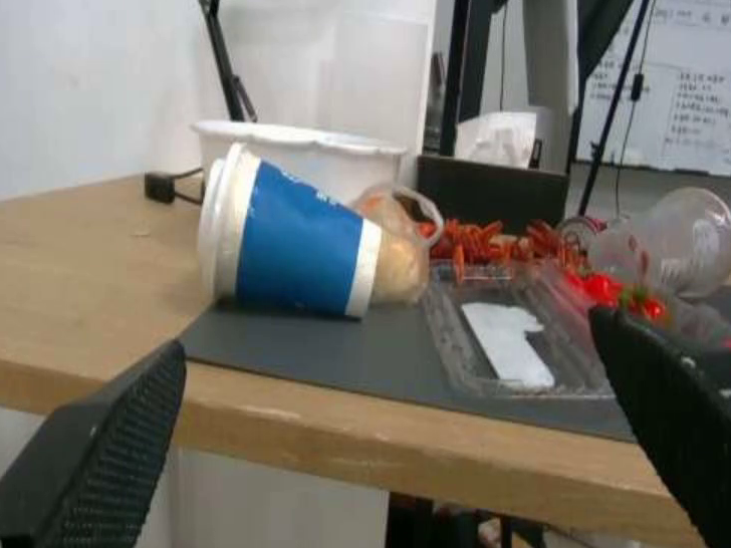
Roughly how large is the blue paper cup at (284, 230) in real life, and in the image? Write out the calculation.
Real span ≈ 12.3 cm
Endpoints: (200, 216), (378, 247)
Span in the image = √((378 - 200)² + (247 - 216)²) = 181 px
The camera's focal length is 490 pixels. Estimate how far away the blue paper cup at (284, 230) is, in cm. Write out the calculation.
Depth = focal length × real span / span in the image = 490 × 12.3 / 181 = 33.3 cm
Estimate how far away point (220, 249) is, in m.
0.331
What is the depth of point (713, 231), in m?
0.469
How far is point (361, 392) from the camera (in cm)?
27.1
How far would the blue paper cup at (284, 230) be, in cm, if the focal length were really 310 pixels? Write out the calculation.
Depth = focal length × real span / span in the image = 310 × 12.3 / 181 = 21.1 cm
